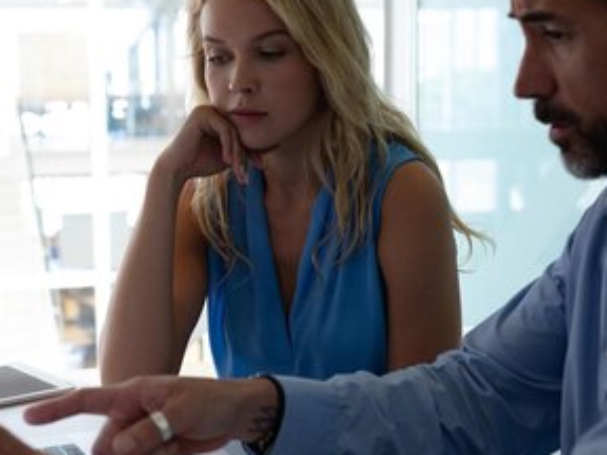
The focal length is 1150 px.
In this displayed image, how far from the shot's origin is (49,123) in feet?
10.8

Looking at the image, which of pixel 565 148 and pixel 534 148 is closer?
pixel 565 148

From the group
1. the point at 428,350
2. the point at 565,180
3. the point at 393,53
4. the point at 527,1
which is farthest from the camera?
the point at 393,53

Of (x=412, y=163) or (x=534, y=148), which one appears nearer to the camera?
(x=412, y=163)

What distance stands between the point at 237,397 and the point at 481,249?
6.35 ft

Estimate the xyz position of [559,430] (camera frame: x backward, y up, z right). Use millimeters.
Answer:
(-1400, -246, 309)

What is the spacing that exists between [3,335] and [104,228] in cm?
43

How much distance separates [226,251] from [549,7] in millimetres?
878

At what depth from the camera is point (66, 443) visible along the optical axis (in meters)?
1.42

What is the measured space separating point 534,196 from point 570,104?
168cm

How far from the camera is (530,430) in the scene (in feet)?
4.56

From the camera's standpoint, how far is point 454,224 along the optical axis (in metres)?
1.90

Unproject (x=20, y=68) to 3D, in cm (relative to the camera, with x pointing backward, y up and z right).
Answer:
(-321, 45, -80)

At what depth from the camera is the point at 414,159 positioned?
1868mm

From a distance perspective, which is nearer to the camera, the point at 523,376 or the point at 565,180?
the point at 523,376

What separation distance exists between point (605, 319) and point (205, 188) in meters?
0.95

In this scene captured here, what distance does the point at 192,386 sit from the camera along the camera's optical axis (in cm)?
123

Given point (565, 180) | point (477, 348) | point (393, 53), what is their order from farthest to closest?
point (393, 53), point (565, 180), point (477, 348)

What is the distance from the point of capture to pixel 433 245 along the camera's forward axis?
1.78m

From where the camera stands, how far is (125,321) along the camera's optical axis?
1855mm

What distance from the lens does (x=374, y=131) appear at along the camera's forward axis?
191cm

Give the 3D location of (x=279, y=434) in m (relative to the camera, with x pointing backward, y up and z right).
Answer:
(-1.27, -0.23, -0.03)

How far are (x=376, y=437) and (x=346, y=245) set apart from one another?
0.52m
